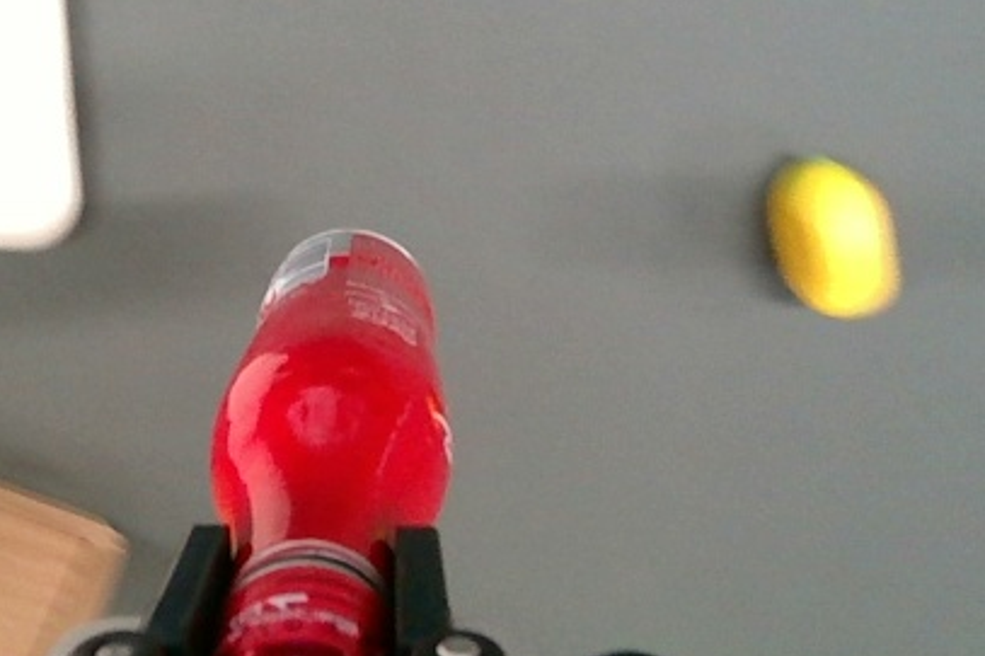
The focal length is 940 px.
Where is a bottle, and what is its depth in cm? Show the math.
Location: (332, 451)
Edge pixels: (217, 507), (437, 511)
Span in pixels = √((437 − 217)² + (511 − 507)²) = 220 px
Real span ≈ 4.1 cm
Distance from the camera = focal length × real span ÷ span in pixels = 940 × 4.1 ÷ 220 = 17.5 cm
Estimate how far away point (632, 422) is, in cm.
56.2
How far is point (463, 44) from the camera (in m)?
0.472
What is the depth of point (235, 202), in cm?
50.5
